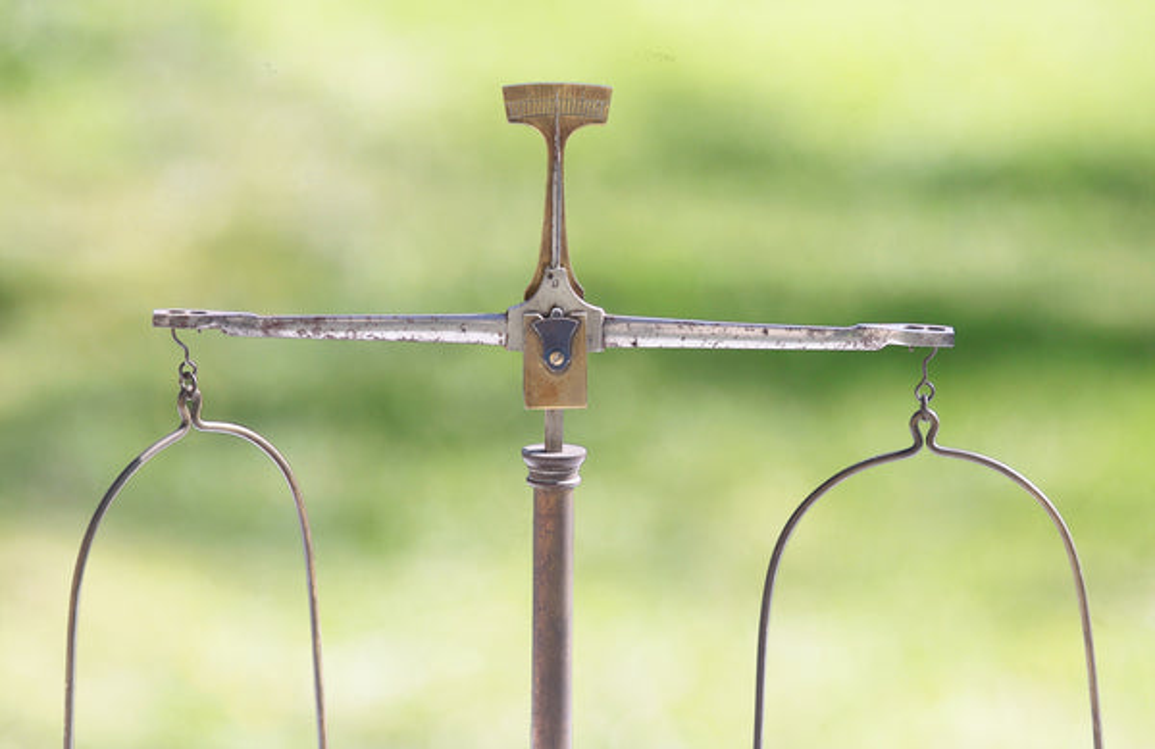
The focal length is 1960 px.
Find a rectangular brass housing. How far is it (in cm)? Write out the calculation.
Location: (549, 380)
Endpoints: (539, 316), (559, 407)
Apparent span = √((559 − 539)² + (407 − 316)²) = 93 px
Real span ≈ 2.8 cm
Distance = focal length × real span ÷ apparent span = 1960 × 2.8 ÷ 93 = 59.0 cm
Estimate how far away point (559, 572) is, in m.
0.610
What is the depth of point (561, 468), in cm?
60.1
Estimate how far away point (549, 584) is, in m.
0.610
